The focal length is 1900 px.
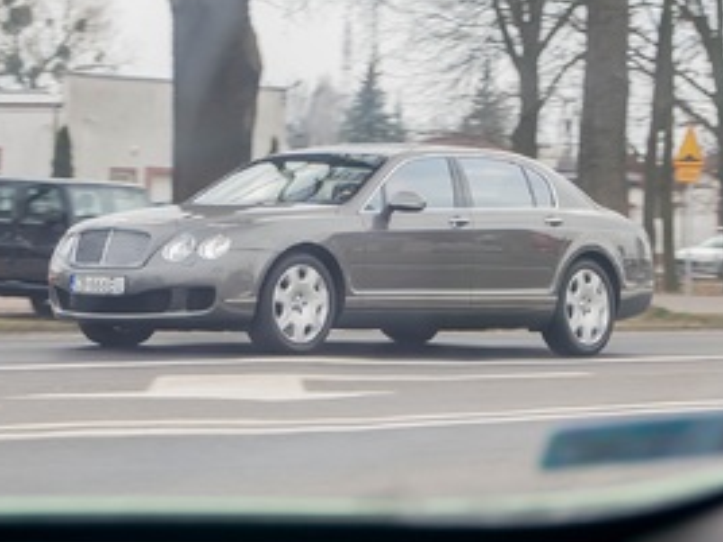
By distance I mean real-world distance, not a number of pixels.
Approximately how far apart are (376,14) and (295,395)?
2592 millimetres

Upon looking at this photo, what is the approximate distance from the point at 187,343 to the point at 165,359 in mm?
1414

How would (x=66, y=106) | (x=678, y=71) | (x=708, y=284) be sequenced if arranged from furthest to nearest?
(x=708, y=284) > (x=678, y=71) > (x=66, y=106)

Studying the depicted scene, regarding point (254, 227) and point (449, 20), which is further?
point (254, 227)

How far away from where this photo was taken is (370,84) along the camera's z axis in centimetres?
593

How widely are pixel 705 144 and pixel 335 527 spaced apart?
11.5 metres

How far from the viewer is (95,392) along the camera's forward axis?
940cm

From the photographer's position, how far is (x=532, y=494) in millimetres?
2618

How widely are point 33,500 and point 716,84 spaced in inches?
352

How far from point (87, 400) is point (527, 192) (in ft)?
12.5

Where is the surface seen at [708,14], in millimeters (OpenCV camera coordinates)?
(1685, -1246, 9215)

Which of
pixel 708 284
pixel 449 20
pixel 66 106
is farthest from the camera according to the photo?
pixel 708 284

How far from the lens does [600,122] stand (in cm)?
954

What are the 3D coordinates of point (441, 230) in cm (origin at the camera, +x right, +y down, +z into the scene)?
(51, -26, 1203)

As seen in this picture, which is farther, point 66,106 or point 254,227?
point 254,227

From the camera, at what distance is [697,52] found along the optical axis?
31.0 feet

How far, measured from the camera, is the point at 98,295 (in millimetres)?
12574

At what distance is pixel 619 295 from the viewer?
12673mm

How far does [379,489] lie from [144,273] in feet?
31.1

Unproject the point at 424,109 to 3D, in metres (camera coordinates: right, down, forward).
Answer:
(0.21, -0.55, 6.42)

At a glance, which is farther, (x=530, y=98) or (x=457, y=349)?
(x=457, y=349)

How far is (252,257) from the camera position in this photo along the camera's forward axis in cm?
1194

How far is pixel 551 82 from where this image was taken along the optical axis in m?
7.83
